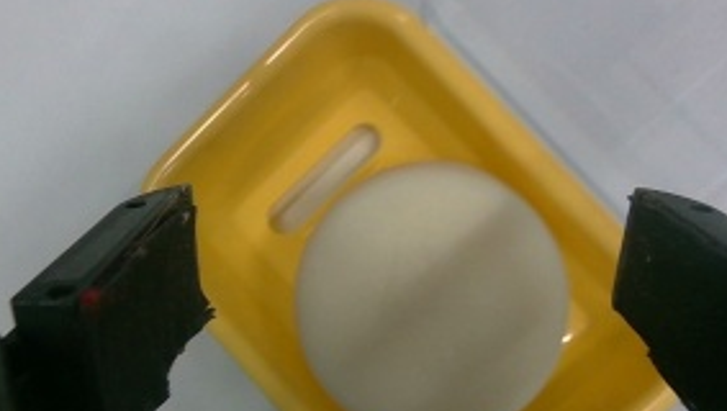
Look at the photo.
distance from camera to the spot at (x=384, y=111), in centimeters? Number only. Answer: 16.3
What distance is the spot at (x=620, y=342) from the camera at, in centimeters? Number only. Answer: 15.2
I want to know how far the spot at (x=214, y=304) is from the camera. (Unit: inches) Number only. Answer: 5.8
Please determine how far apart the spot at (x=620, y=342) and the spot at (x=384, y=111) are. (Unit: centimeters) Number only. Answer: 9.2
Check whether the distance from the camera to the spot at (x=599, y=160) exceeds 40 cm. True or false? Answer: false
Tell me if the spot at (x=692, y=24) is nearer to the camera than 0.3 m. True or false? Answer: true
